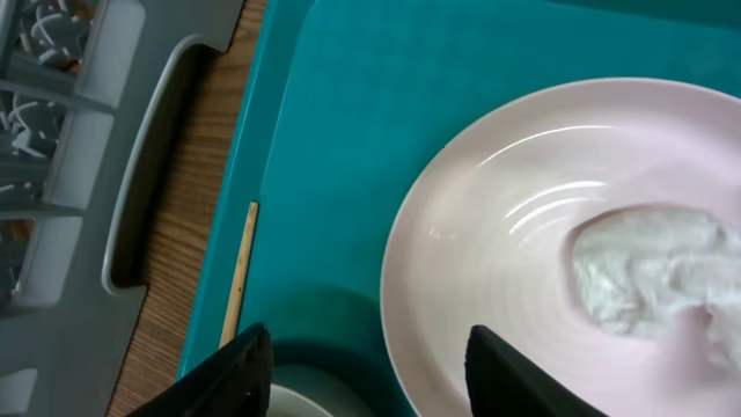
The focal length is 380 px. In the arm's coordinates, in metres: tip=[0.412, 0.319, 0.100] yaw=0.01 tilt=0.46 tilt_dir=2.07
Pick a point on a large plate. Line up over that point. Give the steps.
Large plate: pixel (603, 145)
Spot straight below the gripper: (410, 274)
Gap right in the picture ~ 0.083 m
Gap up in the picture ~ 0.060 m
Picture right, in the arm's axes = (cos(yaw), sin(yaw)) = (cos(0.01), sin(0.01)) = (1.000, 0.010)
Picture up, in the arm's axes = (-sin(yaw), cos(yaw)) = (-0.010, 1.000)
Move = gap right * picture right + gap up * picture up = 0.083 * (1.000, 0.010) + 0.060 * (-0.010, 1.000) = (0.082, 0.061) m
Target = tip + move = (0.412, 0.319) + (0.082, 0.061) = (0.494, 0.380) m
Length of the move = sqrt(0.082**2 + 0.061**2) = 0.102 m
Lined up before the move (within 0.02 m)? 0.102 >= 0.02, so no
